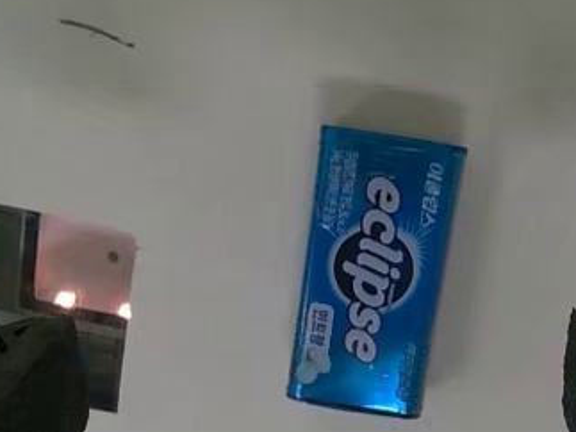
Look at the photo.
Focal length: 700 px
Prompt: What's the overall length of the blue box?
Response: Somewhere around 7.8 cm.

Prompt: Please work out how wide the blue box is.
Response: The blue box: about 3.7 cm.

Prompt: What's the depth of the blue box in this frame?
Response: Somewhere near 19.0 cm.

